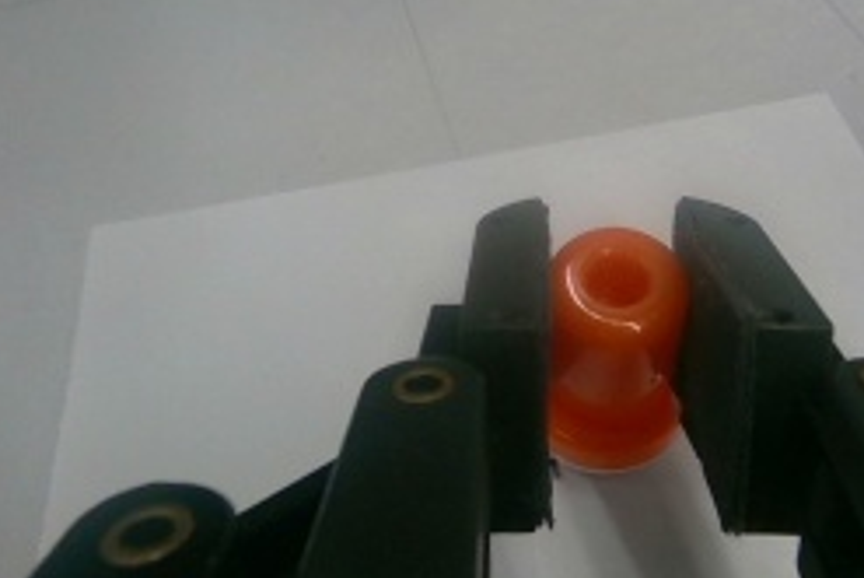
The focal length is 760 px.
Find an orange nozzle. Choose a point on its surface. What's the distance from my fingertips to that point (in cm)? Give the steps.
Where the fingertips would meet: pixel (604, 267), depth ≈ 11.2 cm
Orange nozzle: pixel (620, 289), depth ≈ 9.4 cm
Forward = object depth − fingertip depth = 9.4 − 11.2 = -1.8 cm
Right of the fingertips ≈ 0.1 cm
Down from the fingertips ≈ 0.2 cm
Distance = √(forward² + right² + down²) = √((-1.8)² + 0.1² + 0.2²) = 1.8 cm
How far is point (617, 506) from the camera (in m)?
0.11
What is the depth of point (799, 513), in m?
0.08
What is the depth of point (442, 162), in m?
0.15
